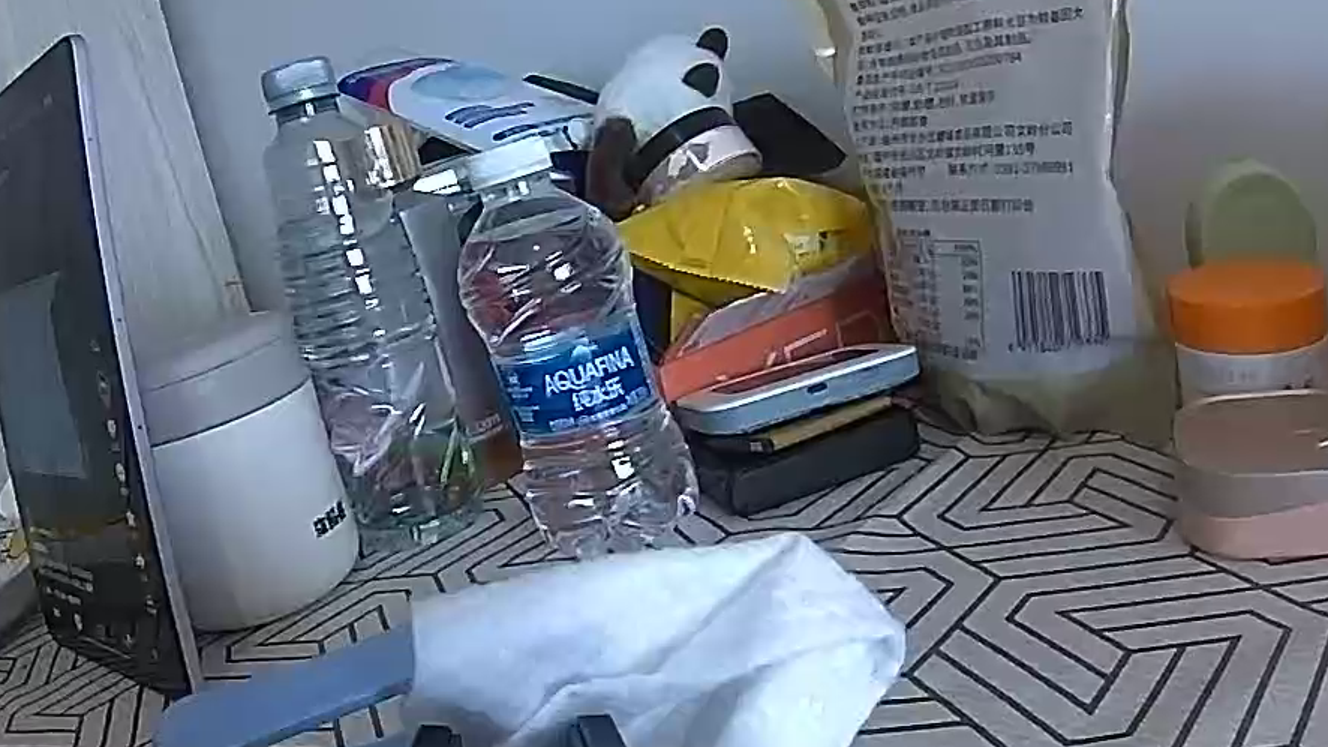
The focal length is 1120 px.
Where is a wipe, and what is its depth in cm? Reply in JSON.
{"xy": [684, 660], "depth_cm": 14.2}
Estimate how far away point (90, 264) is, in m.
0.369
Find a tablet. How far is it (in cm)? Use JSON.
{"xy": [66, 360], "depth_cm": 40.2}
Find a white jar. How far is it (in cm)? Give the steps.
Pixel: (246, 495)
Edges: (200, 337), (287, 614)
Apparent size = sqrt((287 - 200)**2 + (614 - 337)**2) = 290 px
Actual size ~ 11.7 cm
Distance = focal length * actual size / apparent size = 1120 * 11.7 / 290 = 45.2 cm
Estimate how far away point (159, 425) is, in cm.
41.5
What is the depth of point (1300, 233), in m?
0.358
